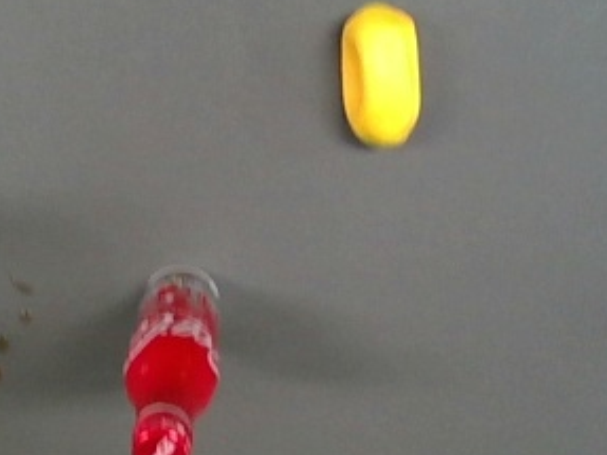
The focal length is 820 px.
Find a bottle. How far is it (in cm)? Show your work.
Location: (174, 346)
Endpoints: (125, 372), (218, 372)
Apparent size = 218 - 125 = 93 px
Real size ≈ 5.1 cm
Depth = focal length · real size / apparent size = 820 · 5.1 / 93 = 45.0 cm
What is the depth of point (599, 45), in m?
0.51
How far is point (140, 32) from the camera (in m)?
0.50
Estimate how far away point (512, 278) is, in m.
0.55
